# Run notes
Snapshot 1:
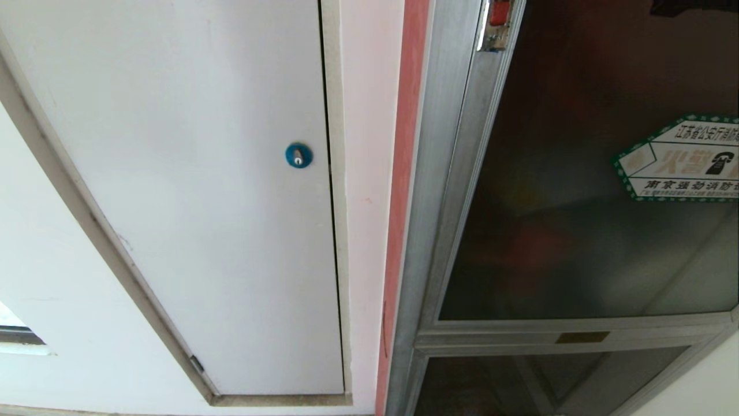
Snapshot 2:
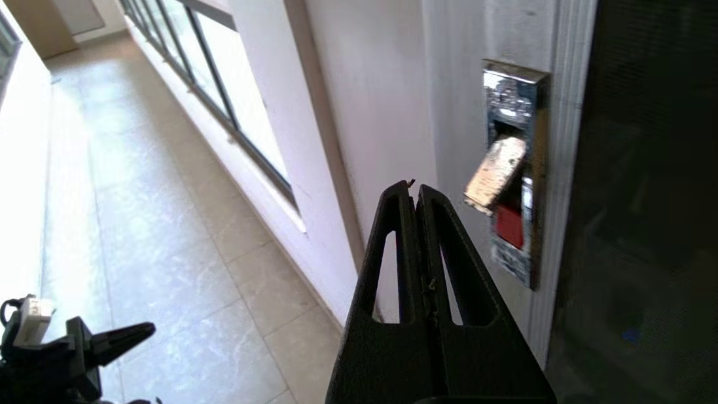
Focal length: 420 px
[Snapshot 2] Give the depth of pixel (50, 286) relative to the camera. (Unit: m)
2.49 metres.
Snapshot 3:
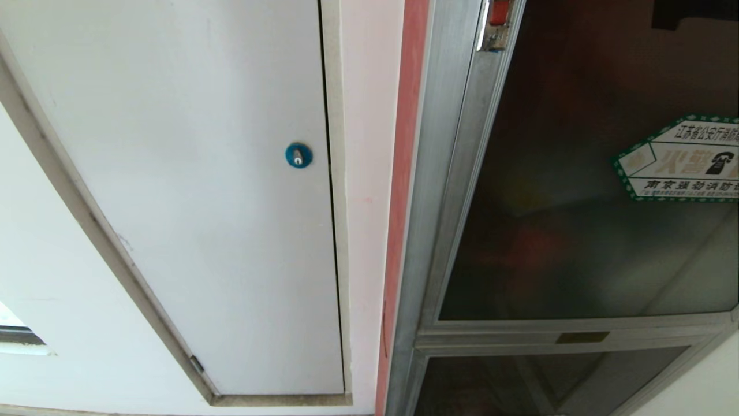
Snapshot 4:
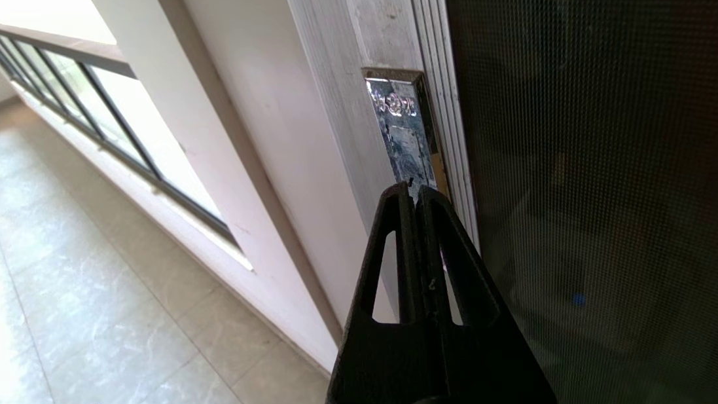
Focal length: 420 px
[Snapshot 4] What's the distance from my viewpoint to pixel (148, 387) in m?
1.90 metres.
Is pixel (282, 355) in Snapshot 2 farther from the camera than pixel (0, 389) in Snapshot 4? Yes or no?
No.
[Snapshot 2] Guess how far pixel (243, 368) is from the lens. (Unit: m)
1.76 metres.
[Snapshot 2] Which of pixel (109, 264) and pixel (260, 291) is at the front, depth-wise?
Pixel (260, 291).
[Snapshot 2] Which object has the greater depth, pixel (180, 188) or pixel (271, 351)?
Pixel (180, 188).
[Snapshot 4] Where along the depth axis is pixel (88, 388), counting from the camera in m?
2.00 metres.
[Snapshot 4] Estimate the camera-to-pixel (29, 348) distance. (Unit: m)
2.31 metres.
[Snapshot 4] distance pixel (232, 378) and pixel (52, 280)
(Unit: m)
1.65 metres.
